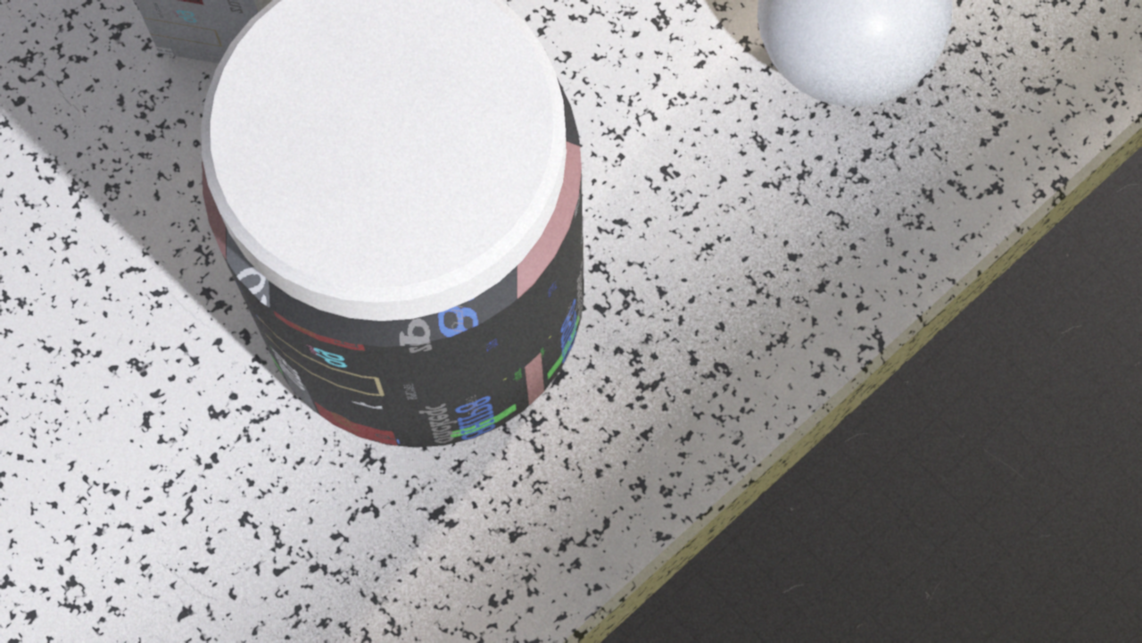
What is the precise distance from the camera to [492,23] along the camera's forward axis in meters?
0.421

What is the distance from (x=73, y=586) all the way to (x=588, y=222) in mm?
138

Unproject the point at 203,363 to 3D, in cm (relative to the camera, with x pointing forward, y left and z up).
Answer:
(50.9, 8.1, -0.9)

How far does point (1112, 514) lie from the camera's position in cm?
115.1

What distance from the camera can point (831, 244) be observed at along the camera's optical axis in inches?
20.30

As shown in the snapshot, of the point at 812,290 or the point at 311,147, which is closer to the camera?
the point at 311,147

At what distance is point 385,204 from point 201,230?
11.9cm

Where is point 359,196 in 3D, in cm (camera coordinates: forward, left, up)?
(41.1, 3.8, 2.2)

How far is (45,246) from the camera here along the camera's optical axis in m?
0.518

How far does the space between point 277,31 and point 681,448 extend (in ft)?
0.453

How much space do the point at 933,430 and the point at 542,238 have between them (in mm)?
765

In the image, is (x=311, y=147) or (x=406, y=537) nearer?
(x=311, y=147)

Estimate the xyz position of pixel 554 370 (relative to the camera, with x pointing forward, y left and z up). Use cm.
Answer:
(49.5, 0.4, -1.0)

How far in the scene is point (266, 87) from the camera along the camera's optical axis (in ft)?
1.371

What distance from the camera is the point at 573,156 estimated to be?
17.05 inches

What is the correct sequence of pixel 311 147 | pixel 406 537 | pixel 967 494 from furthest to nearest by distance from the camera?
pixel 967 494, pixel 406 537, pixel 311 147

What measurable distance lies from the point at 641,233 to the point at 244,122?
12.7cm

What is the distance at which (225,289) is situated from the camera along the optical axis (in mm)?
514

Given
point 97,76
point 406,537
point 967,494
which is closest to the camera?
point 406,537

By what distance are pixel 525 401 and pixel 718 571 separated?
2.184 feet

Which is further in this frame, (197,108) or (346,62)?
(197,108)

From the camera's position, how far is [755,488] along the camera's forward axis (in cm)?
51.1

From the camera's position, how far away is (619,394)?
506 mm
